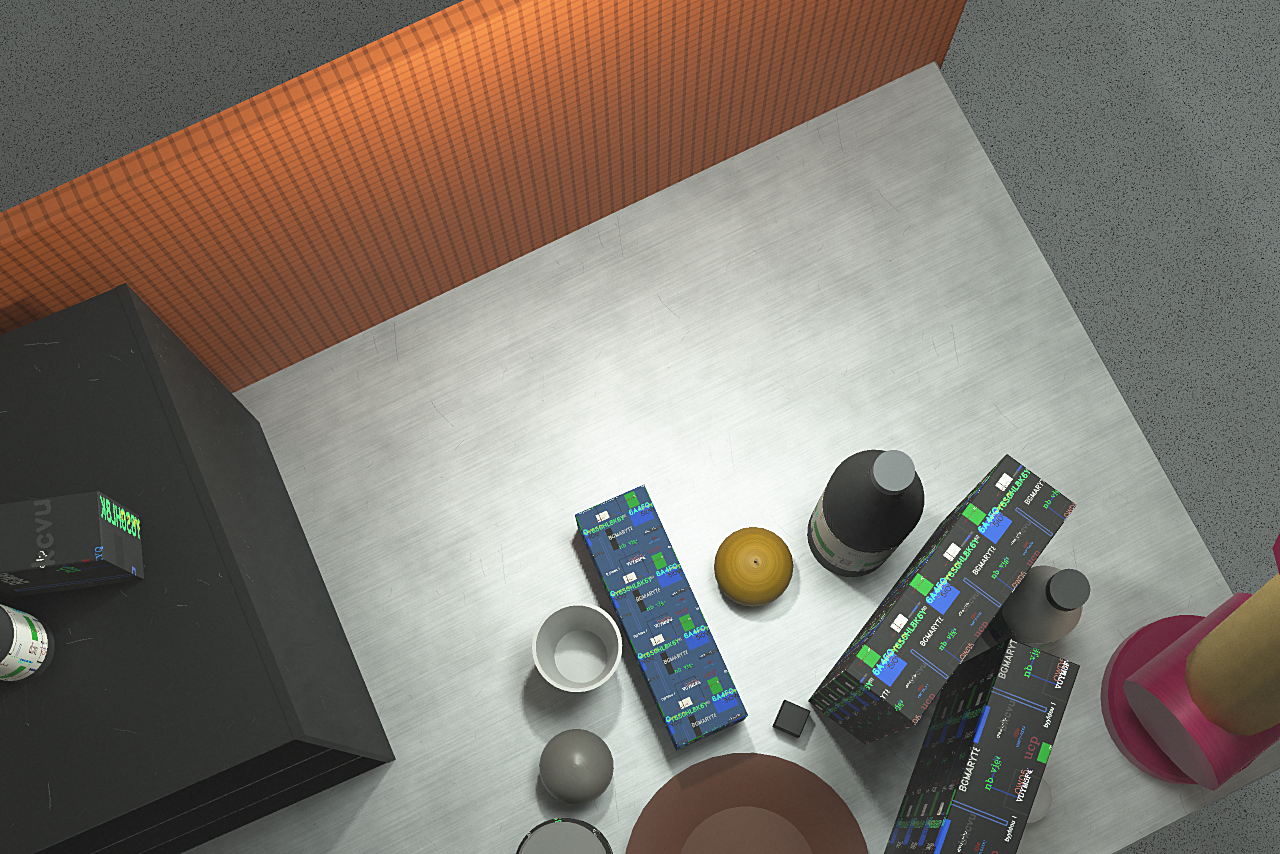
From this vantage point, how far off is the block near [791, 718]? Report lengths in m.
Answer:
1.61
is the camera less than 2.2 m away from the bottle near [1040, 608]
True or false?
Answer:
true
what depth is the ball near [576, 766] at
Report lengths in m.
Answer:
1.56
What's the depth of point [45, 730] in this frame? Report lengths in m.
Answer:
1.20
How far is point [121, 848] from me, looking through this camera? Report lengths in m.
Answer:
1.46
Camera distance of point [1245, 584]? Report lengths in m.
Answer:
2.34
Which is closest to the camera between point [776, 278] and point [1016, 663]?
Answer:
point [1016, 663]
